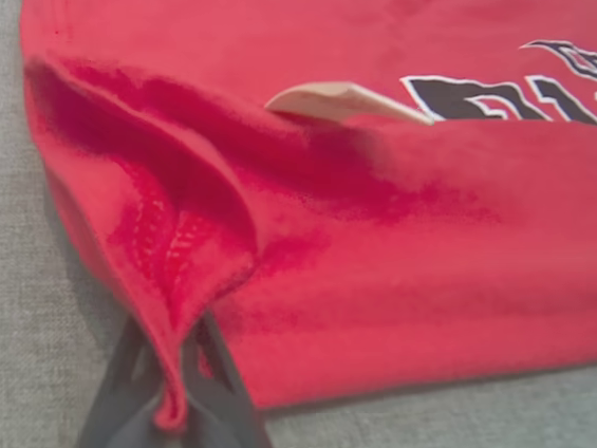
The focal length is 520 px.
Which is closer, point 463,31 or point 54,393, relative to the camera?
point 54,393

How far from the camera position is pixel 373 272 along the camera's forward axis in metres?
0.131

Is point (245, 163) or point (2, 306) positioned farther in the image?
point (245, 163)

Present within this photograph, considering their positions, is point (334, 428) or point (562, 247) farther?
point (562, 247)

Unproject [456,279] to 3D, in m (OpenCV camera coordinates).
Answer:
(0.037, 0.014, 0.136)

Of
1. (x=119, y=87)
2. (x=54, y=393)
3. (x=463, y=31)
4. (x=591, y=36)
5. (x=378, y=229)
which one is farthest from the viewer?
(x=591, y=36)

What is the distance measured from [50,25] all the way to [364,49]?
119mm

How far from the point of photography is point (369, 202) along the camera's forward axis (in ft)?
0.473

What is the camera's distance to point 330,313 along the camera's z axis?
122 millimetres

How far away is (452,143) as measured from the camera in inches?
6.20

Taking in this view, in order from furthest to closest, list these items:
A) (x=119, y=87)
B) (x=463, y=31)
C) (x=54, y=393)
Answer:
(x=463, y=31)
(x=119, y=87)
(x=54, y=393)

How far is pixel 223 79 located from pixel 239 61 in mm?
15

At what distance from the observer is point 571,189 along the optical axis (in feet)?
0.567

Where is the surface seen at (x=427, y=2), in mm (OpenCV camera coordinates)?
(59, -104, 266)

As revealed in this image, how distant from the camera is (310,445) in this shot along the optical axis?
0.358ft

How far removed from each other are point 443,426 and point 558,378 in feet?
0.118

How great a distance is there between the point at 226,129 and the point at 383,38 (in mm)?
125

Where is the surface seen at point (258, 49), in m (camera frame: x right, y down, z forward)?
(-0.015, -0.064, 0.197)

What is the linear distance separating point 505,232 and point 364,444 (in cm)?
7.2

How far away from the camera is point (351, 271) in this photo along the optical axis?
0.129 metres

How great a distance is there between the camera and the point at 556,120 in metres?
0.211

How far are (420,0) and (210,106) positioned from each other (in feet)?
0.576

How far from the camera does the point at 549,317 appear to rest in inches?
5.65
